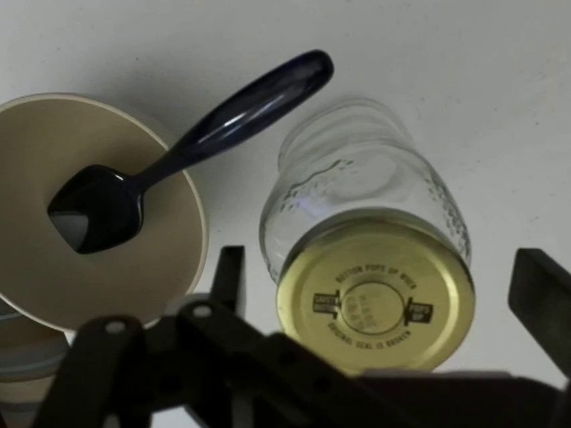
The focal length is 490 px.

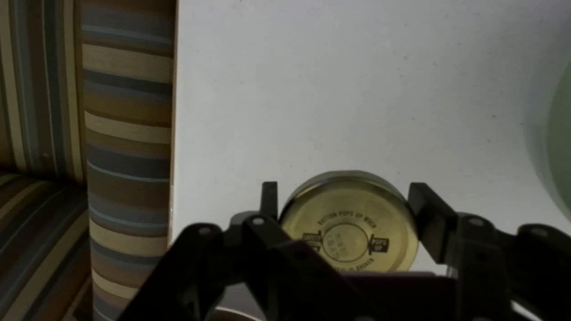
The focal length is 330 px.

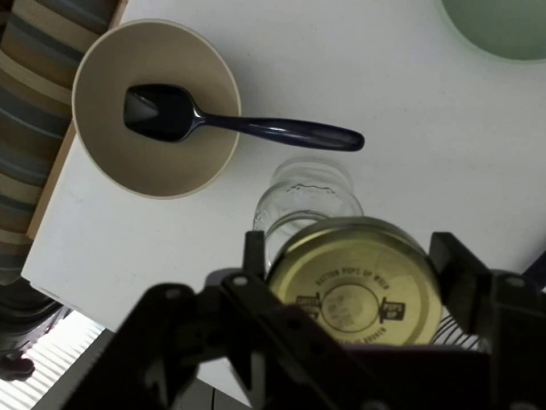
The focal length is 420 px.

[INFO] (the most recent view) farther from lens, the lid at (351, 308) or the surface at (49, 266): The surface at (49, 266)
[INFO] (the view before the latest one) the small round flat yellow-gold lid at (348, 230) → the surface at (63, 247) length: 50.8 cm
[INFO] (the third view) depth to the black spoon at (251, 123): 32.0 cm
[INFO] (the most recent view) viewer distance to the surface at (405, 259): 14.6 cm
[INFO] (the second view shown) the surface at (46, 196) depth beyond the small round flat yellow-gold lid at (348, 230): 41.4 cm
